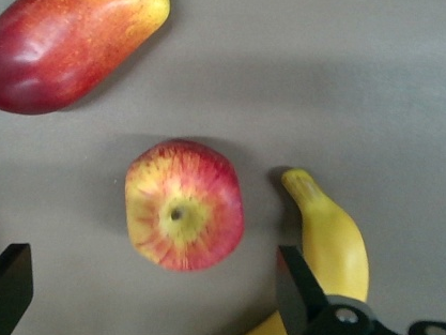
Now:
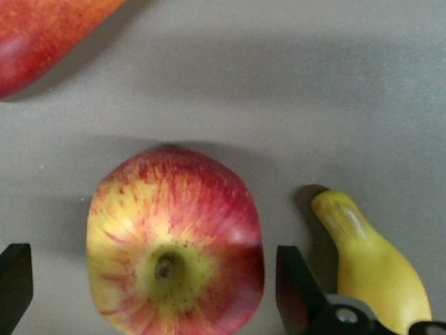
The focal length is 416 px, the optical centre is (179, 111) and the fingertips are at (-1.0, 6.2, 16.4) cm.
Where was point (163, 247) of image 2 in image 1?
[176, 199]
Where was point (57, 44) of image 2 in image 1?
[102, 70]
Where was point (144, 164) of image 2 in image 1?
[162, 148]
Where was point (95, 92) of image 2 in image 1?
[123, 103]
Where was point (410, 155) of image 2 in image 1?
[351, 142]
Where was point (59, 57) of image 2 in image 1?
[103, 78]
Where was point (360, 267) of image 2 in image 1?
[316, 221]
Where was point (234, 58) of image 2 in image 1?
[222, 76]
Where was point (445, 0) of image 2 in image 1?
[370, 31]
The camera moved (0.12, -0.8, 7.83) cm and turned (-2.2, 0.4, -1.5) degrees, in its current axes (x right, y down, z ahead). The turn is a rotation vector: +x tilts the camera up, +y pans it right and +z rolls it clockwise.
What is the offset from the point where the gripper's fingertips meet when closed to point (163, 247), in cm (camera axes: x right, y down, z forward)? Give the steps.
Same point in image 1: (176, 199)
Lens distortion: small
Corrected for the turn = (176, 199) rotated by (2.2, -0.4, 1.5) degrees = (171, 182)
Parallax in y = 182 - 247 = -65 px
Pixels from centre = 182 - 111 = 71 px
Depth = (focal length * move down - pixels from centre * move ahead) / parallax = (416 * (-0.8) - 71 * 7.83) / (-65) = (-332.8 - 555.93) / (-65) = -888.73 / (-65) = 13.7 cm
Right of the camera = (x - centre x) * depth / focal length = (163 - 179) * 13.7 / 416 = -0.5 cm
Down from the camera = (y - centre y) * depth / focal length = (247 - 111) * 13.7 / 416 = 4.5 cm
From the fingertips = (right, down, depth) - fingertips = (-0.5, 4.5, 13.7) - (-1.0, 6.2, 16.4) = (0.5, -1.7, -2.7) cm
Would closing now pinch that exact spot? no
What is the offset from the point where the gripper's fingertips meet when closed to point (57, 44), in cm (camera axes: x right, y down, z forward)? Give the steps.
Same point in image 1: (102, 70)
Lens distortion: small
Corrected for the turn = (102, 70) rotated by (2.2, -0.4, 1.5) degrees = (100, 52)
Parallax in x = 100 - 57 = 43 px
Pixels from centre = 100 - 179 = -79 px
Depth = (focal length * move right - pixels from centre * move ahead) / parallax = (416 * 0.12 - (-79) * 7.83) / 43 = (49.92 - (-618.57)) / 43 = 668.49 / 43 = 15.5 cm
Right of the camera = (x - centre x) * depth / focal length = (57 - 179) * 15.5 / 416 = -4.5 cm
Down from the camera = (y - centre y) * depth / focal length = (44 - 111) * 15.5 / 416 = -2.5 cm
From the fingertips = (right, down, depth) - fingertips = (-4.5, -2.5, 15.5) - (-1.0, 6.2, 16.4) = (-3.5, -8.7, -0.9) cm
Would closing now pinch that exact spot? no
